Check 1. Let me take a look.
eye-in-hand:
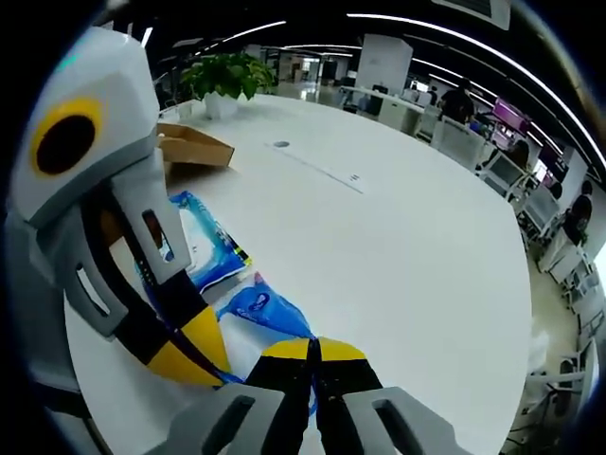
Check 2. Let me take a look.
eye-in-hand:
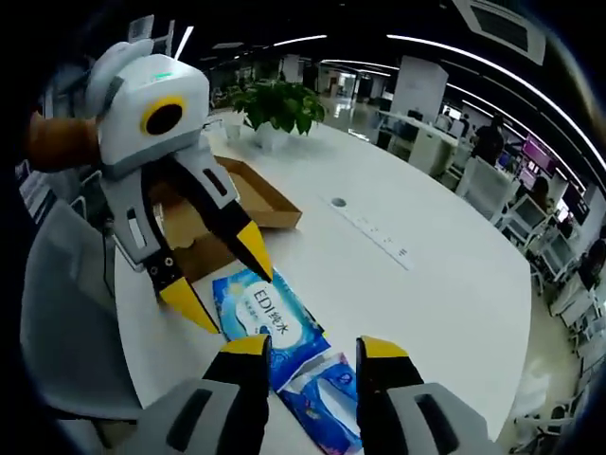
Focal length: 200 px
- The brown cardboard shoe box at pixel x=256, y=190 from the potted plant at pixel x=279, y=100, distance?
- Roughly 14.8 inches in a straight line.
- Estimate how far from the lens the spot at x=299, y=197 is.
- Somewhere near 20.6 inches.
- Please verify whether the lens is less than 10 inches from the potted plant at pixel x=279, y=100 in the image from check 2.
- No.
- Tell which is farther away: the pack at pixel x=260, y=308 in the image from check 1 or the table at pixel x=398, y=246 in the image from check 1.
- The table lies farther out.
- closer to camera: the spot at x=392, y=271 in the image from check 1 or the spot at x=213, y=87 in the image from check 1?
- Should be the spot at x=392, y=271 in the image from check 1.
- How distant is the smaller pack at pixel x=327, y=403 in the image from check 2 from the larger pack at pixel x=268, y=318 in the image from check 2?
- They're about 5.5 inches apart.
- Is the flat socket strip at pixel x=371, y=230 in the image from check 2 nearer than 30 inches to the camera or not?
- Yes.
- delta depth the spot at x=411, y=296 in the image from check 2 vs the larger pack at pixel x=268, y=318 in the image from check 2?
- The spot at x=411, y=296 in the image from check 2 is farther by 3.4 inches.
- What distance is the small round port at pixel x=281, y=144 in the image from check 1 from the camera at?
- The small round port at pixel x=281, y=144 in the image from check 1 sits about 18.0 inches away.
